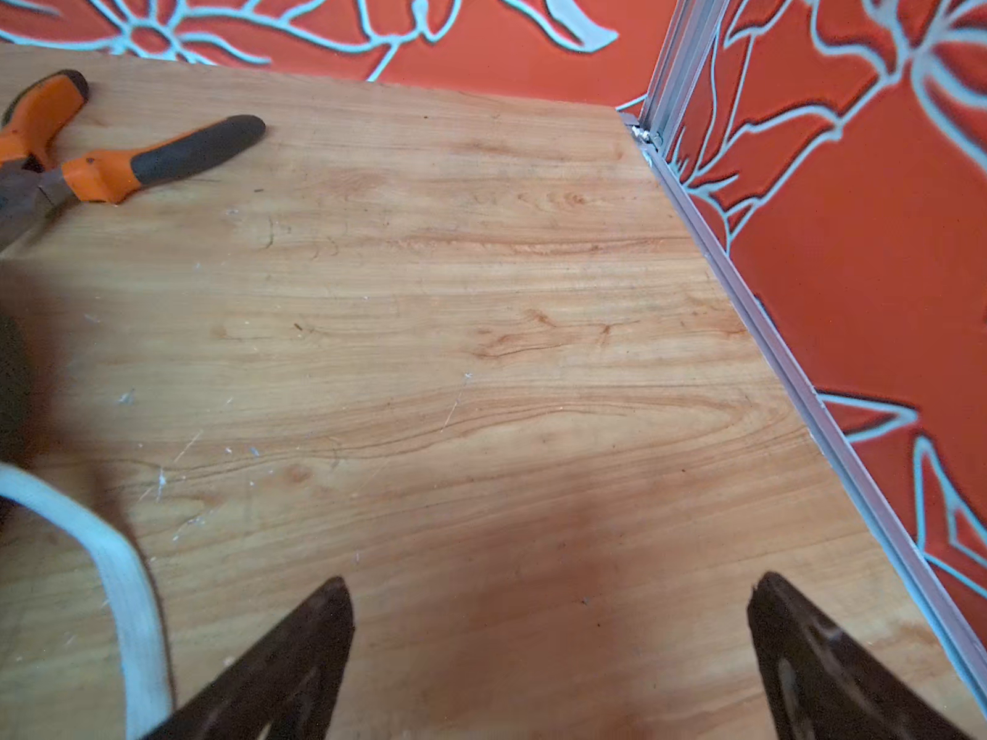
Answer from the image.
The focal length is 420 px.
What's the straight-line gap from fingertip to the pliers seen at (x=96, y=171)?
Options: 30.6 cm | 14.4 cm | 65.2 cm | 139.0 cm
30.6 cm

